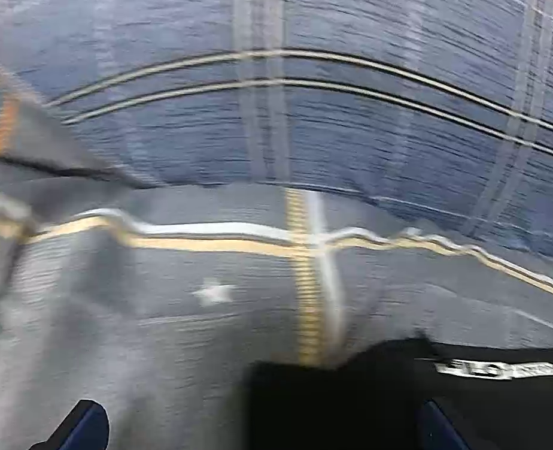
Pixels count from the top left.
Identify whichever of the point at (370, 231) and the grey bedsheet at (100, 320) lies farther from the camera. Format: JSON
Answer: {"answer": "point at (370, 231)"}
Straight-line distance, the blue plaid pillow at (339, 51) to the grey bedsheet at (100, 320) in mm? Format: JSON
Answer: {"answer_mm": 168}
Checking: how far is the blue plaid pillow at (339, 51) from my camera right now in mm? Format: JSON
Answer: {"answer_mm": 170}
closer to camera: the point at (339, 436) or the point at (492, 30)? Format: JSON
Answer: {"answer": "point at (339, 436)"}
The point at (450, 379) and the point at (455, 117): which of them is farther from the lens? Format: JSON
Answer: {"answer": "point at (455, 117)"}
